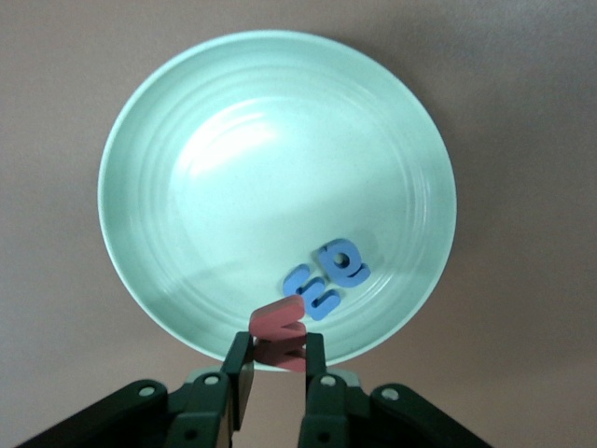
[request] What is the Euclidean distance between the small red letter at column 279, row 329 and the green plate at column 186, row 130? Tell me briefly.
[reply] Around 12.5 cm.
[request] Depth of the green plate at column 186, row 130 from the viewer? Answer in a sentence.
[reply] I'd estimate 20.5 cm.
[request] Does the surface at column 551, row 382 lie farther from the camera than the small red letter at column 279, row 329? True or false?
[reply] true
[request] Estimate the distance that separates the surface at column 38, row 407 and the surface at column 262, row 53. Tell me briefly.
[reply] Best guess: 32.6 cm.
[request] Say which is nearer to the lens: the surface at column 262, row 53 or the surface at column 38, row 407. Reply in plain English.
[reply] The surface at column 262, row 53, by the look of it.
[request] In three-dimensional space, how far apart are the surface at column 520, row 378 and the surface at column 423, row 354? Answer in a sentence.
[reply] My estimate is 7.7 cm.
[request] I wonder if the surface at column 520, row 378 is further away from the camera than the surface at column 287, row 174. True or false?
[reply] true
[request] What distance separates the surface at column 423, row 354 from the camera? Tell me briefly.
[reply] 26.2 cm.
